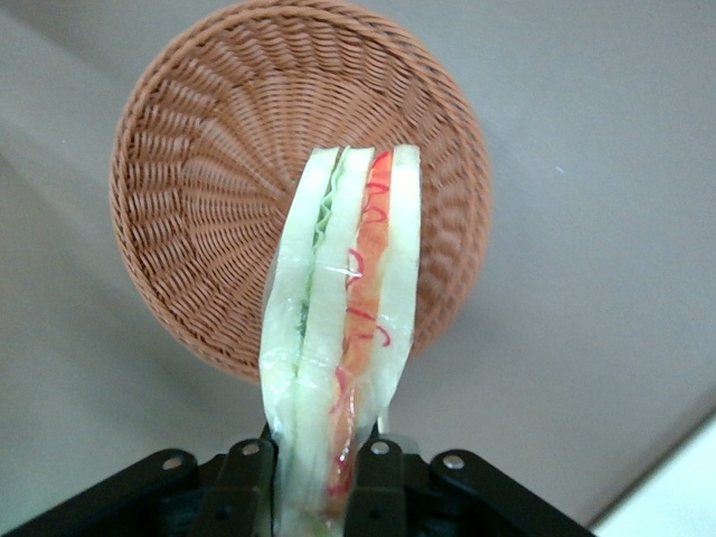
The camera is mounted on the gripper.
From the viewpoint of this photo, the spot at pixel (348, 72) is 0.34 meters away.
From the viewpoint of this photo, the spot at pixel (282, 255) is 0.15 meters away.
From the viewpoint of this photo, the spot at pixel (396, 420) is 0.41 meters away.
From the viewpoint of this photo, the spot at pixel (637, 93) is 0.33 meters away.
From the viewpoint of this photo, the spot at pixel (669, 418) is 0.38 meters away.
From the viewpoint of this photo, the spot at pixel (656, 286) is 0.36 meters away.
